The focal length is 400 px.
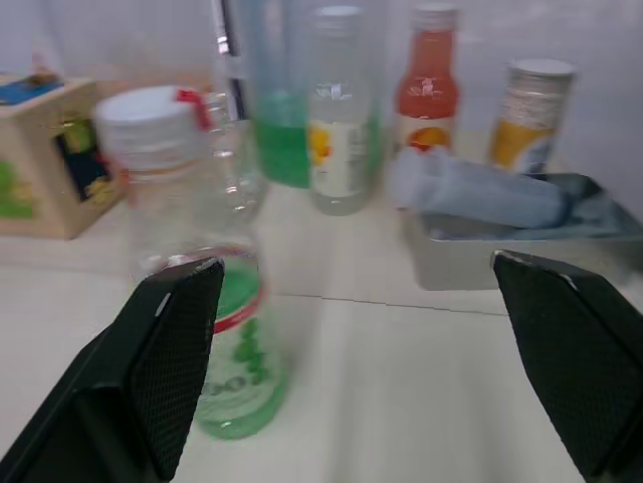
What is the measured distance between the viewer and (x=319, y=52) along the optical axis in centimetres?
35.6

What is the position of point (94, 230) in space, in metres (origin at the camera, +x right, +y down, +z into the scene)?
(-0.237, -0.007, 0.408)

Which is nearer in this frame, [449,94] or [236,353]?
[236,353]

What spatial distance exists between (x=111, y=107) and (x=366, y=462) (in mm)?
214

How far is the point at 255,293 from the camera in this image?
187 millimetres

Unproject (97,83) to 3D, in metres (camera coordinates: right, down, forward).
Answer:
(-0.244, -0.169, 0.426)

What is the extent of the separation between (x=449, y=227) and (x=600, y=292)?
25.6cm

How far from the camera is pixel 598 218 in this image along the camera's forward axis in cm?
33.2

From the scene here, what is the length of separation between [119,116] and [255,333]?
0.116 meters

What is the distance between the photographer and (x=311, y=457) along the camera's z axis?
221 millimetres

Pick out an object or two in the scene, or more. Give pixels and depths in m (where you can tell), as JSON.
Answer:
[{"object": "juice bottle", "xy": [237, 367], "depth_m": 0.197}, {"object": "grey tray", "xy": [522, 246]}]

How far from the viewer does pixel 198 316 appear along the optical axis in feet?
0.272

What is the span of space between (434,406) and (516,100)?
279 mm

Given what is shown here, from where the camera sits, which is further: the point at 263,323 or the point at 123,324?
the point at 263,323

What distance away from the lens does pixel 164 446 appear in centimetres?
6.7

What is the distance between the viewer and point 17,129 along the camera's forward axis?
336mm

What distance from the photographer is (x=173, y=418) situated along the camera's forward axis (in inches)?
2.75

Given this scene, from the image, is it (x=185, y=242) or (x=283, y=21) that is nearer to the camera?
(x=185, y=242)
